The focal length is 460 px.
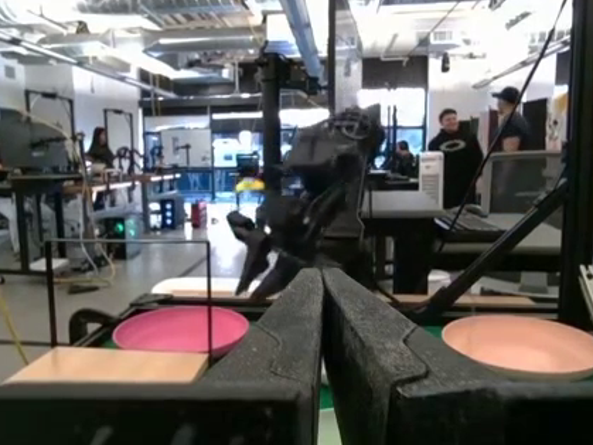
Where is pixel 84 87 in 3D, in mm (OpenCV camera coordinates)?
(-2403, -1529, 5061)

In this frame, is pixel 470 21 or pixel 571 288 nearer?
pixel 571 288

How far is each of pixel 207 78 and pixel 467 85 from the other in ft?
9.482

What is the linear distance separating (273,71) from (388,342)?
1.165 m

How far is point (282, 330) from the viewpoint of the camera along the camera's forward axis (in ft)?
0.243

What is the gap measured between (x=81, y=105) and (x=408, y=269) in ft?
16.384

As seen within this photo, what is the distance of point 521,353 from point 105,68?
532.7cm

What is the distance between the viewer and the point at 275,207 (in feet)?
1.892

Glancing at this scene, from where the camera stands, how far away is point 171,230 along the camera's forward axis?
4.927 meters

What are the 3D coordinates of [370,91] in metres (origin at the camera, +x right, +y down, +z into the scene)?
(0.801, -1.438, 5.043)

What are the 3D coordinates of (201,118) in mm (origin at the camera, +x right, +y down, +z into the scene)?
(-1075, -1176, 5130)

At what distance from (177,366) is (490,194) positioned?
6.561 ft

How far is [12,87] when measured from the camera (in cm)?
508.4

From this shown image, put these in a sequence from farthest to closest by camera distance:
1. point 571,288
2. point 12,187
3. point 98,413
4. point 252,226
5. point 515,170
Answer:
point 12,187 > point 515,170 > point 571,288 > point 252,226 > point 98,413

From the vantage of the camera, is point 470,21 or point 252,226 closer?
point 252,226

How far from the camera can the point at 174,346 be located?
0.618 m

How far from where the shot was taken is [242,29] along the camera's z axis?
487.9cm

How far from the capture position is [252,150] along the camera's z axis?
500.9 centimetres

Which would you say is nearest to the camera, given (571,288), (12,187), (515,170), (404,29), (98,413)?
(98,413)

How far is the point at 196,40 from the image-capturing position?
15.982 ft

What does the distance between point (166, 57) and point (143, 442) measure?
567.6 centimetres

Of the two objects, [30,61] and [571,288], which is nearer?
[571,288]

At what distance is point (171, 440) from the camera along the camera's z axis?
0.035 m
